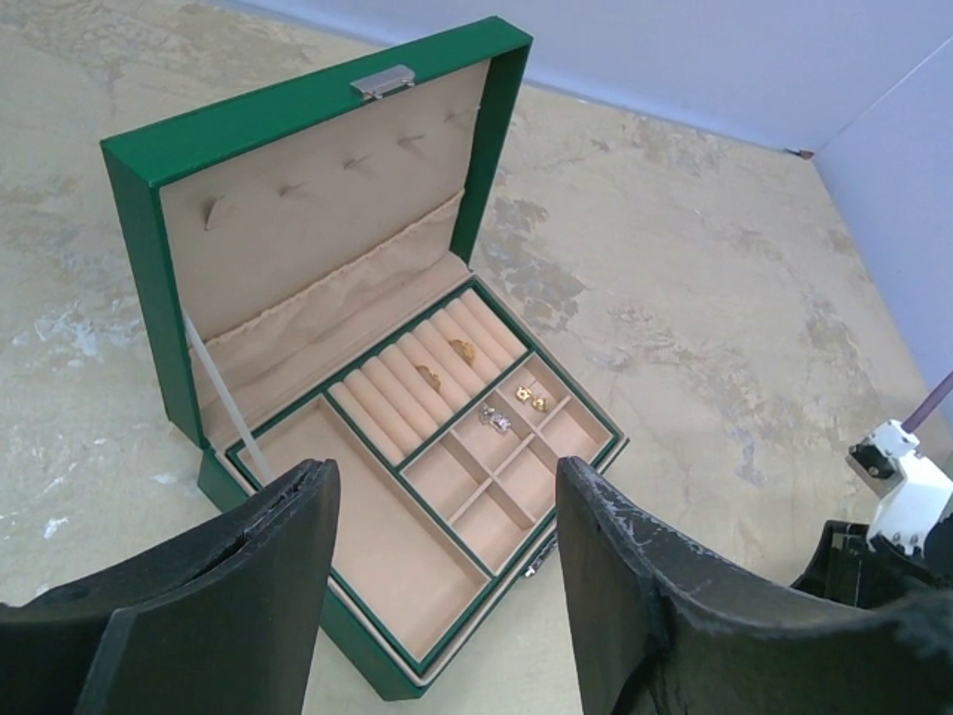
1. Does the lid have to shift right or left so it's in the horizontal middle of the photo? Answer in JSON.
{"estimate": "right"}
2. Seen in this image, does the green jewelry box at pixel (x=344, y=353) lie left or right of the gripper? Answer in JSON.
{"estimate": "left"}
3. I need the image direction: is the green jewelry box at pixel (x=344, y=353) up or down from the lid in this shot? Answer in JSON.
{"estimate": "down"}
4. Would the fingertips end up short of the lid if the gripper moved forward exactly 0.4 metres? Answer in JSON.
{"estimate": false}
